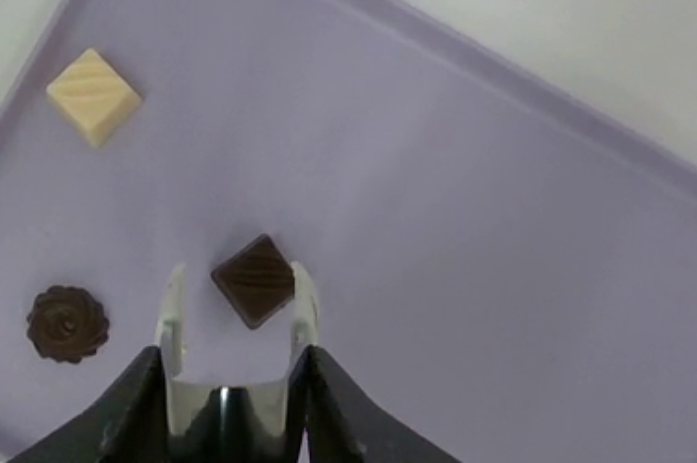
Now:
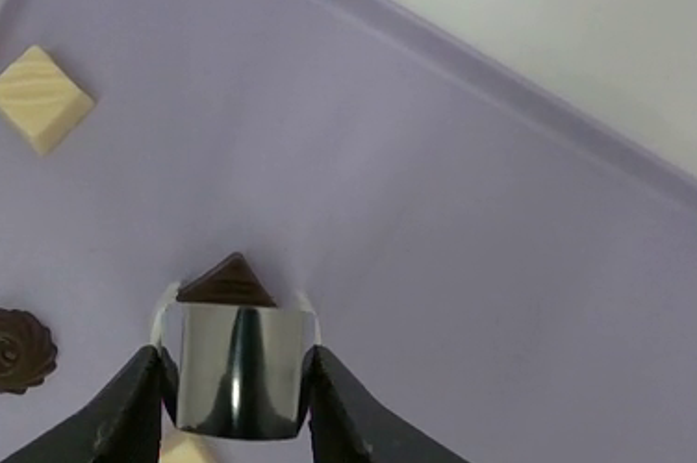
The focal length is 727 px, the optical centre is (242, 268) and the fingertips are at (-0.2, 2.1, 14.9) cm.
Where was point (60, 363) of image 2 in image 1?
[110, 336]
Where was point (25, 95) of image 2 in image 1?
[81, 92]
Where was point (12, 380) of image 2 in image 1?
[70, 348]
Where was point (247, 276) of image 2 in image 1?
[274, 254]
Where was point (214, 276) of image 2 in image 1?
[246, 253]
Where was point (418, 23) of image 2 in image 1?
[440, 28]
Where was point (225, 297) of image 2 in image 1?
[253, 273]
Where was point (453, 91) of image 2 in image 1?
[472, 91]
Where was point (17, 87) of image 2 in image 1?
[75, 85]
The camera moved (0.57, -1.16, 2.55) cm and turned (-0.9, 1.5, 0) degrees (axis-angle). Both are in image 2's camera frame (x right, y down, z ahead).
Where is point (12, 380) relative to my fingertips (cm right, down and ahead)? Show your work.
Match in image 1: (70, 348)
Lens distortion: small
With the camera's turn undone = (70, 348) rotated by (0.9, -1.5, 0) degrees = (50, 337)
Shift in y = 337 - 380 = -43 px
Pixels from centre = 337 - 268 = 69 px
Depth = (focal length * move down - pixels from centre * move ahead) / shift = (727 * (-1.16) - 69 * 2.55) / (-43) = (-843.32 - 175.95) / (-43) = -1019.27 / (-43) = 23.7 cm
Right of the camera = (x - centre x) * depth / focal length = (12 - 242) * 23.7 / 727 = -7.5 cm
Down from the camera = (y - centre y) * depth / focal length = (380 - 268) * 23.7 / 727 = 3.7 cm
From the fingertips = (right, down, depth) - fingertips = (-7.5, 3.7, 23.7) - (-0.2, 2.1, 14.9) = (-7.3, 1.6, 8.8) cm
Would closing now pinch that exact spot? no
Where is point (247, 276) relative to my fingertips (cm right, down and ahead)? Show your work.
Match in image 1: (274, 254)
Lens distortion: small
With the camera's turn undone = (274, 254) rotated by (0.9, -1.5, 0) degrees = (255, 243)
Shift in y = 243 - 276 = -33 px
Pixels from centre = 243 - 268 = -25 px
Depth = (focal length * move down - pixels from centre * move ahead) / shift = (727 * (-1.16) - (-25) * 2.55) / (-33) = (-843.32 - (-63.75)) / (-33) = -779.57 / (-33) = 23.6 cm
Right of the camera = (x - centre x) * depth / focal length = (247 - 242) * 23.6 / 727 = 0.2 cm
Down from the camera = (y - centre y) * depth / focal length = (276 - 268) * 23.6 / 727 = 0.3 cm
From the fingertips = (right, down, depth) - fingertips = (0.2, 0.3, 23.6) - (-0.2, 2.1, 14.9) = (0.4, -1.8, 8.7) cm
Would closing now pinch that exact spot? no
